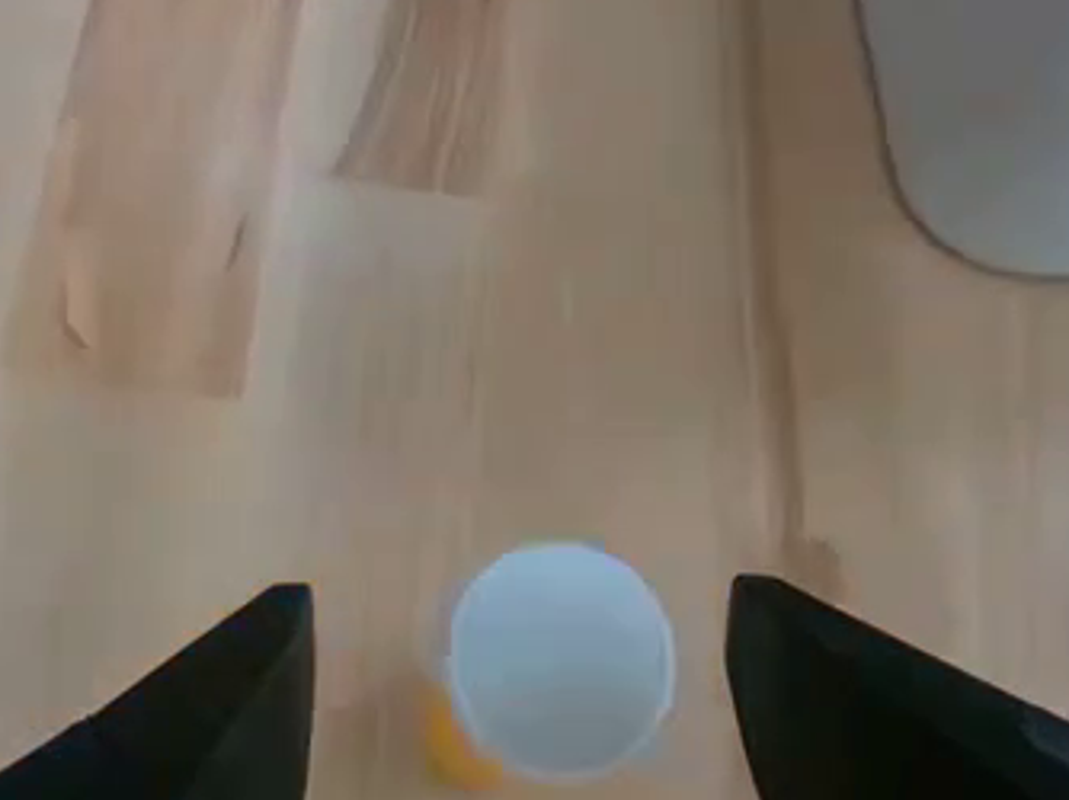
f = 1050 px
Can I get the width of the small bottle (centimeters)? Reply in plain English.
Answer:
I'd estimate 2.6 centimeters.
Distance of the small bottle from the lens (centimeters)? Reply in plain English.
Answer:
Around 11.7 centimeters.
